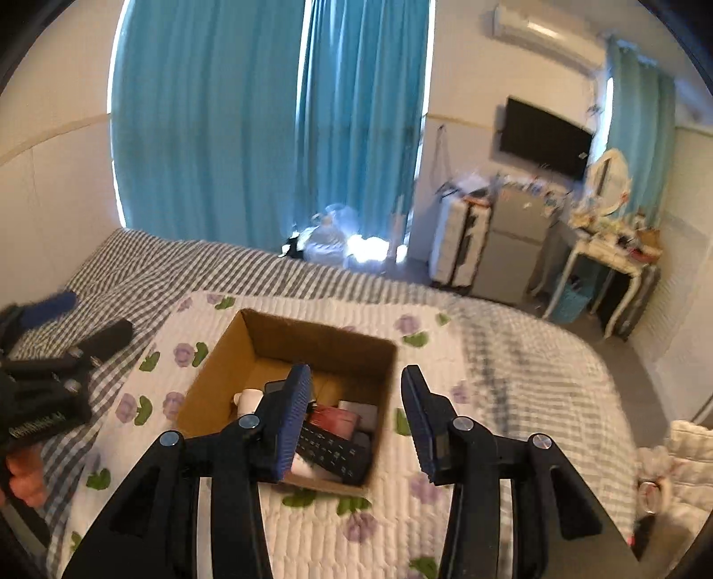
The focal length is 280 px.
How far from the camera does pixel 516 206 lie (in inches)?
55.92

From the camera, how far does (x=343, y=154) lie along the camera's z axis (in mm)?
1973

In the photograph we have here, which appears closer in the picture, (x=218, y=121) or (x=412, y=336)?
(x=412, y=336)

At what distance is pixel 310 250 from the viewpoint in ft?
5.30

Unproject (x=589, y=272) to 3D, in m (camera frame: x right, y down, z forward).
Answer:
(1.867, -0.215, 1.613)

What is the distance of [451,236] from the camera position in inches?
64.08

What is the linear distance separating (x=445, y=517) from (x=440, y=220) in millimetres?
1798

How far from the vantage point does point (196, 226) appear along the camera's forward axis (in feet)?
3.93

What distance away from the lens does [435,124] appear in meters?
1.63

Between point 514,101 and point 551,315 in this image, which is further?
point 551,315

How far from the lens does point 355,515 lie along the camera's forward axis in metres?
0.26

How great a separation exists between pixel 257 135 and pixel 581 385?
6.076 feet

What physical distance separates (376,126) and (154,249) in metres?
1.78

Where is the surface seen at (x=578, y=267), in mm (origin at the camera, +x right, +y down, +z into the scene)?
(1736, -252, 1629)

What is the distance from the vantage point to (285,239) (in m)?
2.13

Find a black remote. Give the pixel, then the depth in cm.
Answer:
[330,446], 27.7 cm

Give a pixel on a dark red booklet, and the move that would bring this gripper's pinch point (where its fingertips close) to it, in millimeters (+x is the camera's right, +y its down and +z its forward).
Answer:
(334,417), offset (-29, 114, 201)

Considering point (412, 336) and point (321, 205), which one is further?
point (321, 205)

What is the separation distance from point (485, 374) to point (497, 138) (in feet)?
6.05

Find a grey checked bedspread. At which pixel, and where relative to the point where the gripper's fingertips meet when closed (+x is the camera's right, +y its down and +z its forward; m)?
(187, 263), offset (-0.413, -0.125, 0.449)
